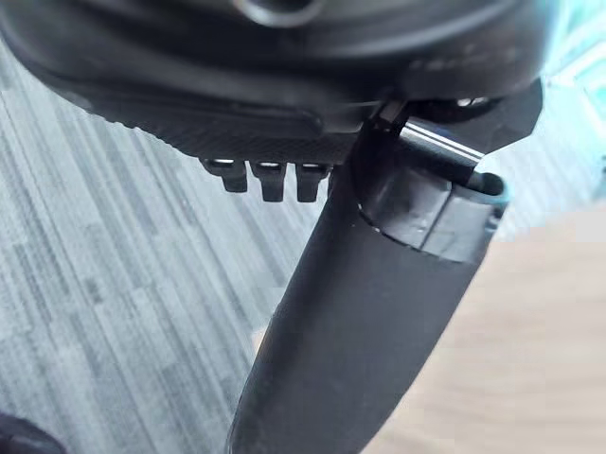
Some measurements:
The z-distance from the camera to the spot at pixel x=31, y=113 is 23.3 in.
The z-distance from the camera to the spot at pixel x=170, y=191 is 26.8 in.
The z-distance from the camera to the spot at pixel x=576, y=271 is 6.2 in.
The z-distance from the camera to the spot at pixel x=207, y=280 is 25.1 in.
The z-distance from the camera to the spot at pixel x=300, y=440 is 2.6 in.
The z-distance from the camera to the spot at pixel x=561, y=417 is 6.6 in.
